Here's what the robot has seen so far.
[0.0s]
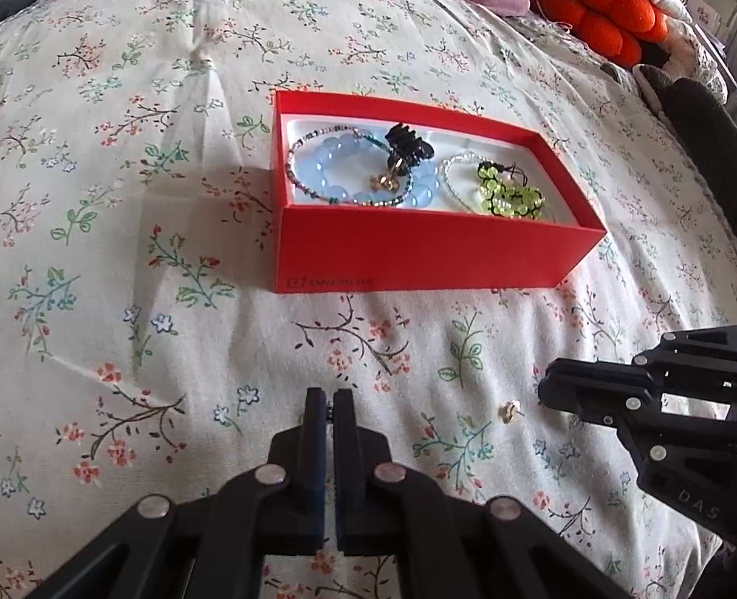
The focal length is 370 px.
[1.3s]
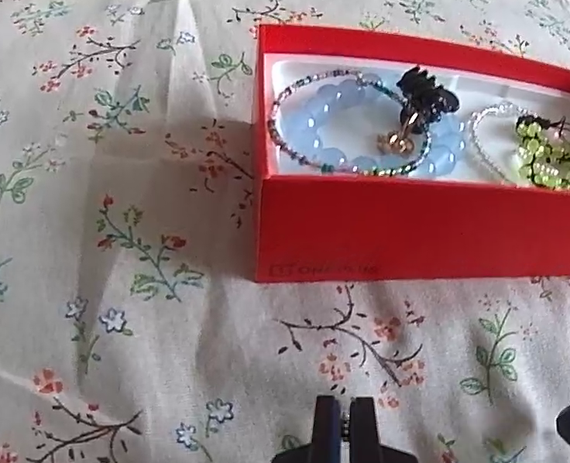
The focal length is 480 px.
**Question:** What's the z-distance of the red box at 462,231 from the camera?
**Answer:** 161 millimetres

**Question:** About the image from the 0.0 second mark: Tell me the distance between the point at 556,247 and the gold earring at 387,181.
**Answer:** 98 millimetres

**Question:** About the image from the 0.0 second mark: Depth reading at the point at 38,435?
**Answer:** 102 millimetres

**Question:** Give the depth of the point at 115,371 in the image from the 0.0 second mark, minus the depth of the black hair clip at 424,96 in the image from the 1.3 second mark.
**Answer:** -44 millimetres

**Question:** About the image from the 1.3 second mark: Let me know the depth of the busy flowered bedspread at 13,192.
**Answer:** 185 millimetres

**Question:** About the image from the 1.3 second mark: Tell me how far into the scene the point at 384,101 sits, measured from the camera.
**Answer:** 187 millimetres

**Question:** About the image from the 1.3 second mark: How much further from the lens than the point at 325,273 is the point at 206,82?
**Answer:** 60 millimetres

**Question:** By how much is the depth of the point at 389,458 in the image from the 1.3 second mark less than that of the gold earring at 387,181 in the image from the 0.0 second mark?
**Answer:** 84 millimetres

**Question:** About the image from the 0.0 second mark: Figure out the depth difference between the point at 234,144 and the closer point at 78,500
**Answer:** 114 millimetres

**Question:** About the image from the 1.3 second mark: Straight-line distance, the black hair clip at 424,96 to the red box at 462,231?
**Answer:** 54 millimetres

